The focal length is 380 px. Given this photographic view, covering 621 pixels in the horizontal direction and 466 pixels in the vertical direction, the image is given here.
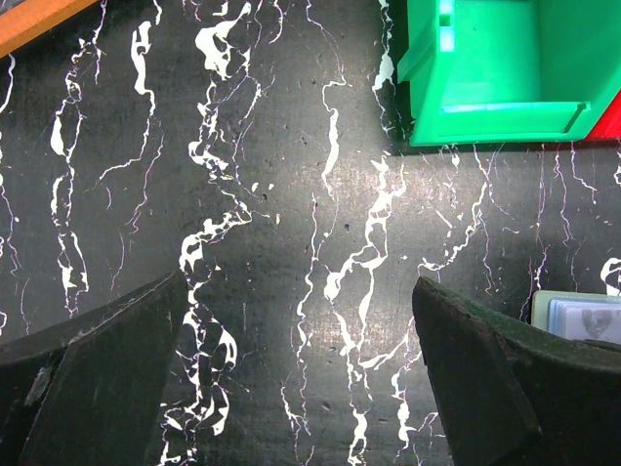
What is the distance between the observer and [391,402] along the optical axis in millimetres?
286

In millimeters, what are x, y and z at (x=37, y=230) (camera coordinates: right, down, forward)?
(-198, -2, 270)

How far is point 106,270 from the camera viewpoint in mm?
273

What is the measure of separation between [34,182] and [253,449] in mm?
253

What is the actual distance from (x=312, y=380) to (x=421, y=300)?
0.170m

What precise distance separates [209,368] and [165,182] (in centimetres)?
14.0

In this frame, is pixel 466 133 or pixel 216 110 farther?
pixel 216 110

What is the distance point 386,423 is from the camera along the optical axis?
286 millimetres

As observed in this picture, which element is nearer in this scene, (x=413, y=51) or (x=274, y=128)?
(x=413, y=51)

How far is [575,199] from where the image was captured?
29.3 centimetres

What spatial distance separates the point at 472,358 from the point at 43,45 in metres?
0.333

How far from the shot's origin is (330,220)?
0.926 feet

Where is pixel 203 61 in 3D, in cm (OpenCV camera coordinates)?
(-7.8, -12.5, 27.5)

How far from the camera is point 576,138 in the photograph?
26.1 centimetres

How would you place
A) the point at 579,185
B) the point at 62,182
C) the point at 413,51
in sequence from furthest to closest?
the point at 579,185 > the point at 62,182 > the point at 413,51

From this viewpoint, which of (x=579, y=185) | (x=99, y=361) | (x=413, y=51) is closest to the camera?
(x=99, y=361)

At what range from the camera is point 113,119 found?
272 millimetres

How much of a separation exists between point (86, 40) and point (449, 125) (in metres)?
0.261

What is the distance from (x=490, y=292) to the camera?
290 millimetres

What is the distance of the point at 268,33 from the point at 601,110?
22.8 cm

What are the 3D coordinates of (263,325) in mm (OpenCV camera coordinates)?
(-35, 68, 280)

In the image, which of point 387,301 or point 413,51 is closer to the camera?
point 413,51

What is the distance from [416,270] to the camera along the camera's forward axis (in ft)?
0.939
